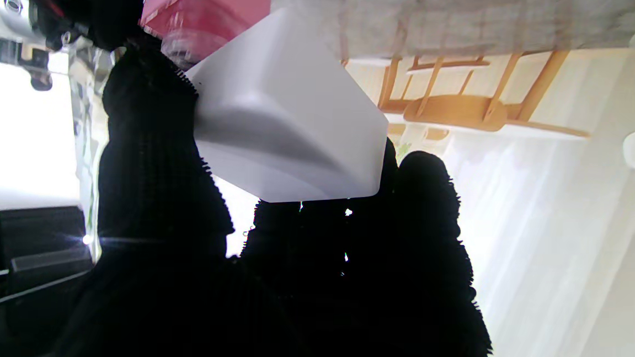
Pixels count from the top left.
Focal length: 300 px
- the depth at the spot at (273, 29)?
- Estimated at 7.6 centimeters.
- i need the depth for the scraper at pixel (288, 121)
- It's roughly 7.5 centimeters from the lens.
- Assess if the spot at (326, 94) is at a larger distance from the camera than the spot at (6, 276). Yes or no?
- No
- In this picture, how far from the camera is the spot at (499, 197)?
- It's about 40.3 centimeters away.
